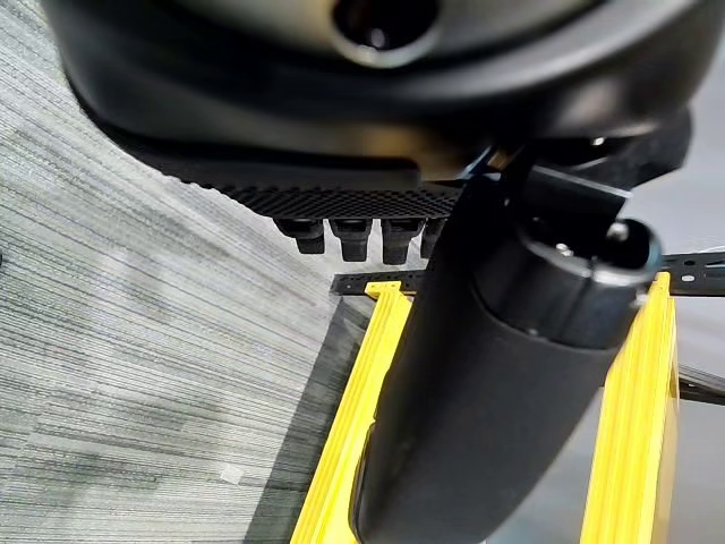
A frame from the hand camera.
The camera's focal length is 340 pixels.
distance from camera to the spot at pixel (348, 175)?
about 64mm

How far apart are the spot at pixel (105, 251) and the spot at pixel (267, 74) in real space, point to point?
about 580mm

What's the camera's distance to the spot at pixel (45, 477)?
about 450mm

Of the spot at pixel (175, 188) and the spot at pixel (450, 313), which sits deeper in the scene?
the spot at pixel (175, 188)

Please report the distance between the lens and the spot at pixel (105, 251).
about 490mm

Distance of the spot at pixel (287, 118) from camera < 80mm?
yes

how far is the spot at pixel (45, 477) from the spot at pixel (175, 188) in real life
about 438mm

